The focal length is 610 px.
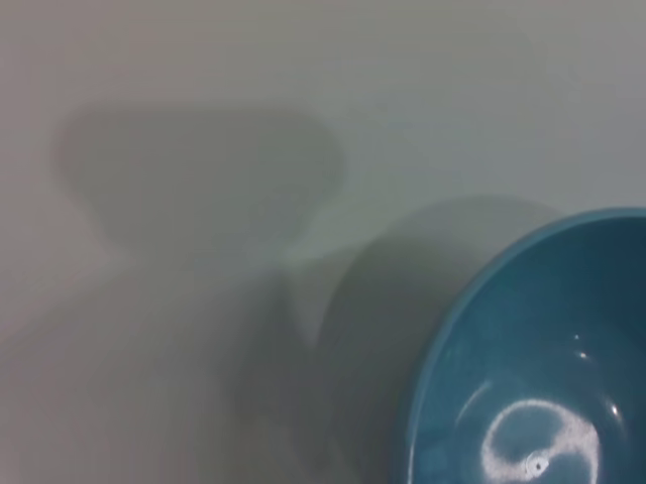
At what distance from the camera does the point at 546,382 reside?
0.803 feet

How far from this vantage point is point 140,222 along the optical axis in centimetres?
24.2

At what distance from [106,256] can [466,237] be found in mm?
148

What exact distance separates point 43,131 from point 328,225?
11.7cm

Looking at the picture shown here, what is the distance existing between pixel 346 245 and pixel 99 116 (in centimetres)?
11.1

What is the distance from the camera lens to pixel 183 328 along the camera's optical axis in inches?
9.47

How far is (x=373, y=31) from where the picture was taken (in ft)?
0.865

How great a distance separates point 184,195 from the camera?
0.246m

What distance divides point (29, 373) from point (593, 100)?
10.09 inches

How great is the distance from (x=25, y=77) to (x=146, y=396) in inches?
5.13

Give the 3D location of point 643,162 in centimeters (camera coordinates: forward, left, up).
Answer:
(27.4, -14.4, 3.6)

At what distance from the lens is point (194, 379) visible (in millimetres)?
239

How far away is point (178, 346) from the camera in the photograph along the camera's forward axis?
0.239m

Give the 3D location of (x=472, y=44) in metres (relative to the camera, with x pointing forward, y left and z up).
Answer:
(0.270, -0.068, 0.087)

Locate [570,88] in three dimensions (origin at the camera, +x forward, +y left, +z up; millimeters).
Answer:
(273, -112, 69)

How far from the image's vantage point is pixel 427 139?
0.260 metres

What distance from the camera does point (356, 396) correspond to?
249 mm

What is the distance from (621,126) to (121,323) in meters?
0.227
